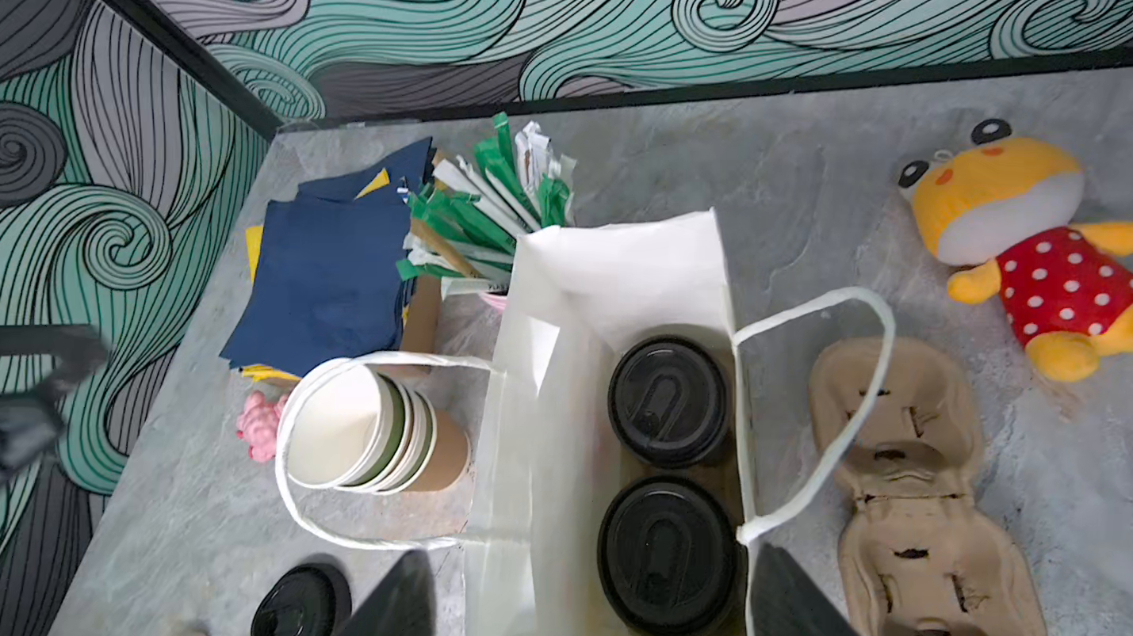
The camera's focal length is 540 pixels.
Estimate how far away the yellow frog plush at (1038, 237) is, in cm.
41.2
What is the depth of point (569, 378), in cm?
34.3
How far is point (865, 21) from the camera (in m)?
0.57
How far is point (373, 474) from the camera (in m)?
0.40
